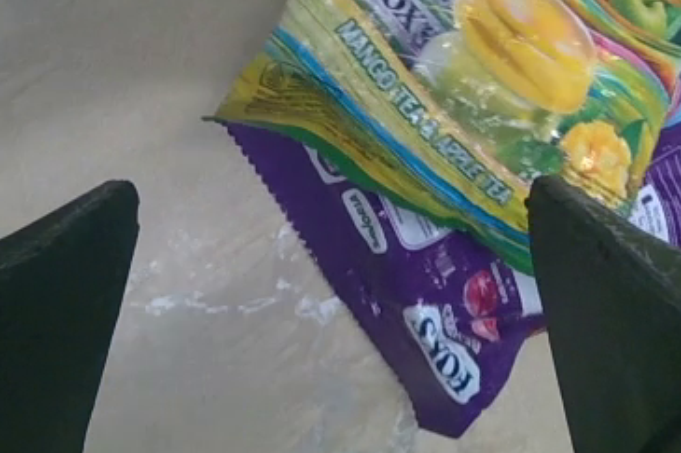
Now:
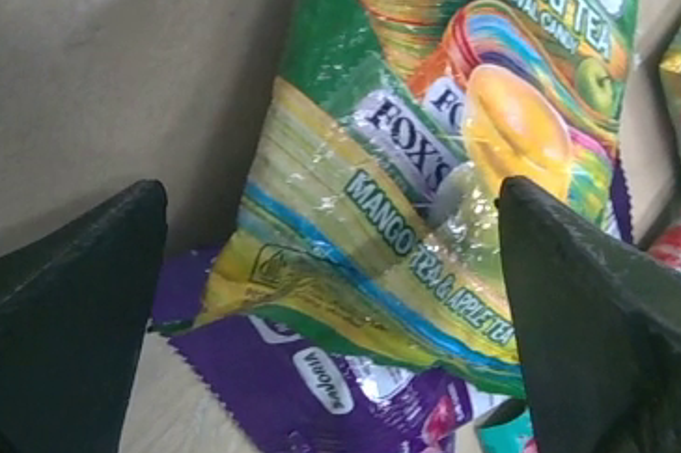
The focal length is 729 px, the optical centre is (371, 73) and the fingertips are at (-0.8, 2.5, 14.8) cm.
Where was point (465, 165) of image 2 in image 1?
[451, 32]
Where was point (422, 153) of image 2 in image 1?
[410, 16]
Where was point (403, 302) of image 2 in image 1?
[390, 133]
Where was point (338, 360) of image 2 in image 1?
[373, 202]
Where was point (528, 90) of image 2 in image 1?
out of view
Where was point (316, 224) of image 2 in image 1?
[310, 51]
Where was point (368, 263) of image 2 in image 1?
[352, 89]
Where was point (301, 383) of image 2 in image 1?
[350, 221]
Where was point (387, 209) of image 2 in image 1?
[370, 51]
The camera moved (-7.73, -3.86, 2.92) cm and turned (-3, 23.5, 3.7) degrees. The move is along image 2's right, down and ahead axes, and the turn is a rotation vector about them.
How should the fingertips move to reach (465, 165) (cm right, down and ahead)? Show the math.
Match in image 1: (451, 32)
Lens distortion: small
Without the rotation = (451, 32) rotated by (3, -23.5, -3.7) degrees = (140, -5)
Parallax in x = 140 - 465 = -325 px
Pixels from centre = 140 - 371 = -231 px
Depth = (focal length · move right - pixels from centre · move ahead) / parallax = (729 · (-7.73) - (-231) · 2.92) / (-325) = (-5635.17 - (-674.52)) / (-325) = -4960.65 / (-325) = 15.3 cm
Right of the camera = (x - centre x) · depth / focal length = (465 - 371) · 15.3 / 729 = 2.0 cm
Down from the camera = (y - centre y) · depth / focal length = (165 - 73) · 15.3 / 729 = 1.9 cm
Offset = (right, down, depth) - fingertips = (2.0, 1.9, 15.3) - (-0.8, 2.5, 14.8) = (2.8, -0.6, 0.5) cm
Would closing now pinch that exact spot? maybe
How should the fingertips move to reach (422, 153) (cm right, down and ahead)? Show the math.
Match in image 1: (410, 16)
Lens distortion: small
Without the rotation = (410, 16) rotated by (3, -23.5, -3.7) degrees = (93, -21)
Parallax in x = 93 - 422 = -329 px
Pixels from centre = 93 - 371 = -278 px
Depth = (focal length · move right - pixels from centre · move ahead) / parallax = (729 · (-7.73) - (-278) · 2.92) / (-329) = (-5635.17 - (-811.76)) / (-329) = -4823.41 / (-329) = 14.7 cm
Right of the camera = (x - centre x) · depth / focal length = (422 - 371) · 14.7 / 729 = 1.0 cm
Down from the camera = (y - centre y) · depth / focal length = (153 - 73) · 14.7 / 729 = 1.6 cm
Offset = (right, down, depth) - fingertips = (1.0, 1.6, 14.7) - (-0.8, 2.5, 14.8) = (1.8, -0.9, -0.1) cm
Would closing now pinch that exact spot? maybe
